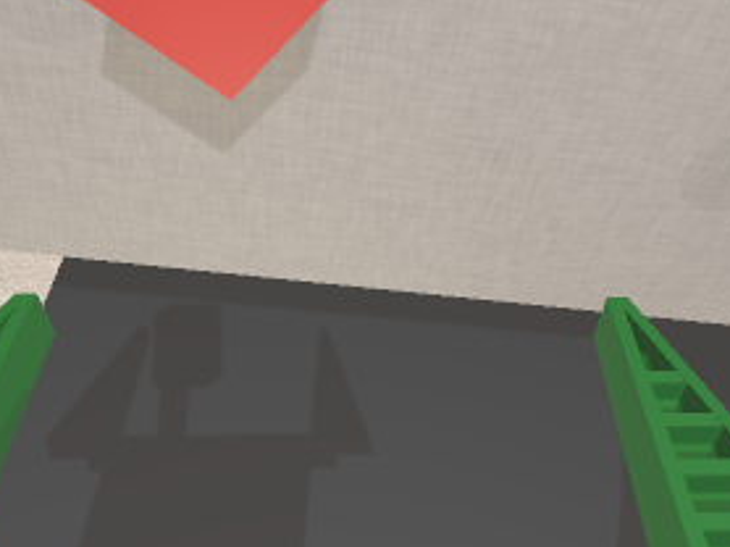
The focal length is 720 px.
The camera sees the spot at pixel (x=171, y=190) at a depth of 271 mm.
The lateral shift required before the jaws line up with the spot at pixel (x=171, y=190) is 69 mm to the left.
